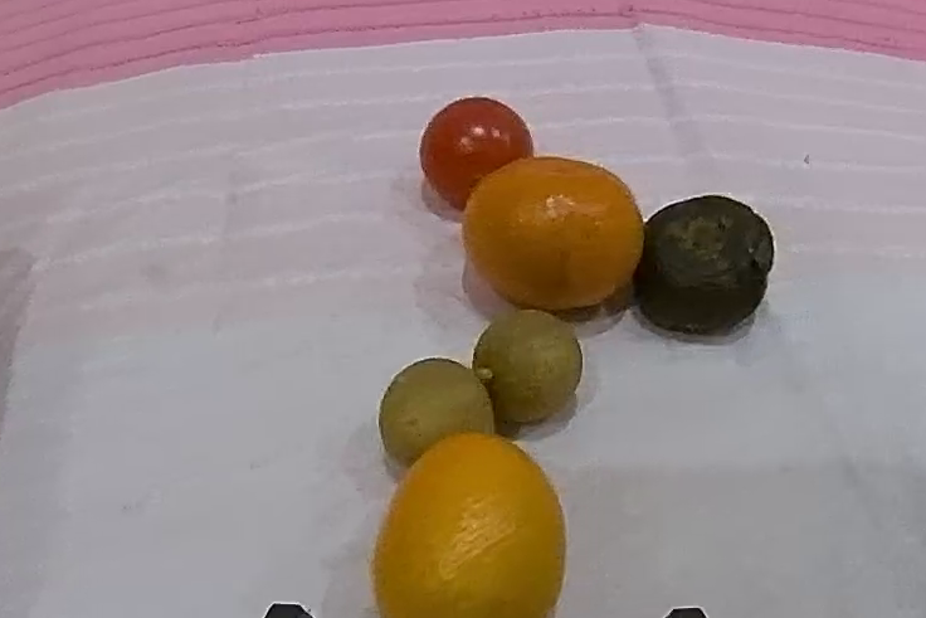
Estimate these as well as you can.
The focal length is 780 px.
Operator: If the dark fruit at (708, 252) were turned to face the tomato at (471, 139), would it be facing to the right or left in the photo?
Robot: Left
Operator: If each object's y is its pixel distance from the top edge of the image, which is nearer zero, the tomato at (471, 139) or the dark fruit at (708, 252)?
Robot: The tomato
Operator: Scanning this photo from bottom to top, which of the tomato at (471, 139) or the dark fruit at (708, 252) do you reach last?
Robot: The tomato
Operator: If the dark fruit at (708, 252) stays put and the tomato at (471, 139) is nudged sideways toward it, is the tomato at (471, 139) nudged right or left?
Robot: Right
